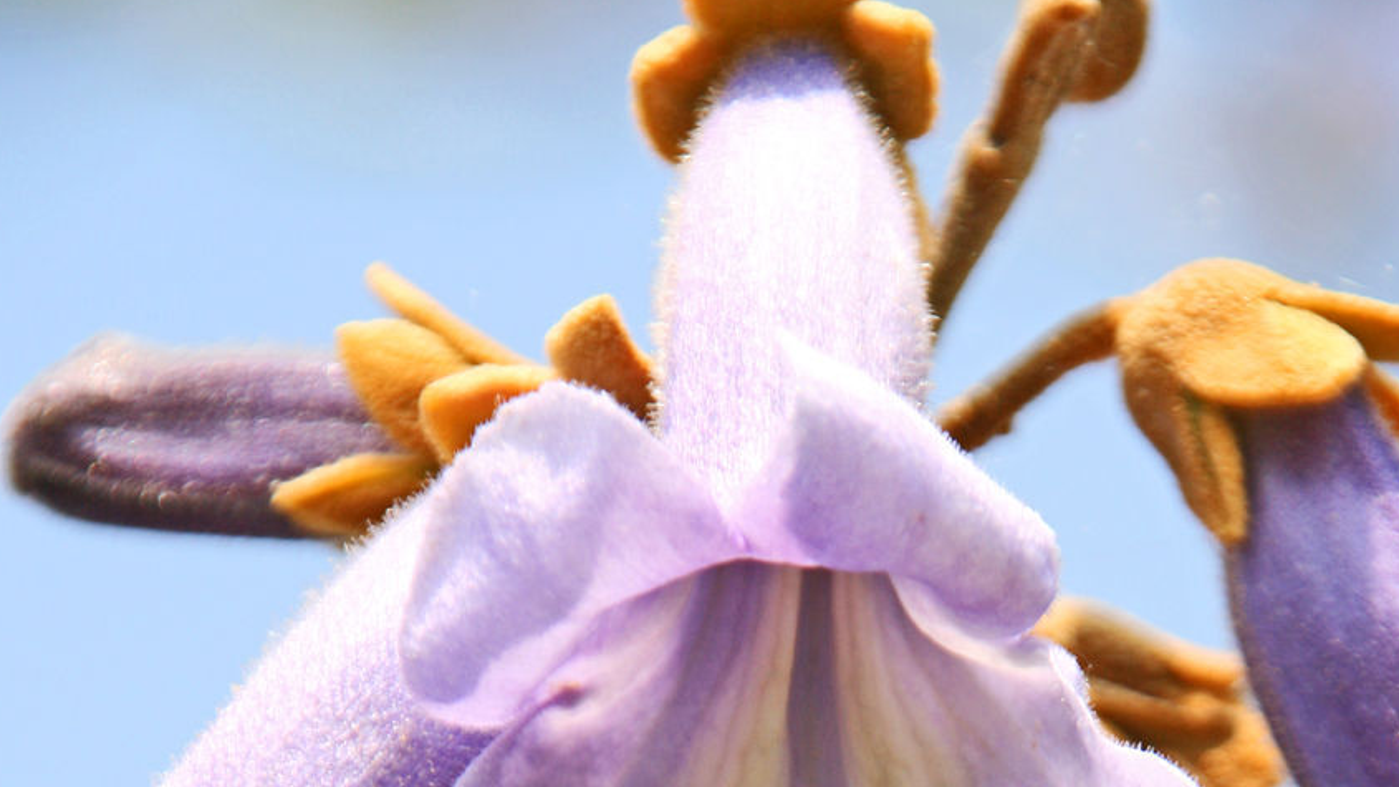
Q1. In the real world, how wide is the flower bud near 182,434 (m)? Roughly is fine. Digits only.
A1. 0.01

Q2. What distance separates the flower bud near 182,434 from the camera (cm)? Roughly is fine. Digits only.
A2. 19

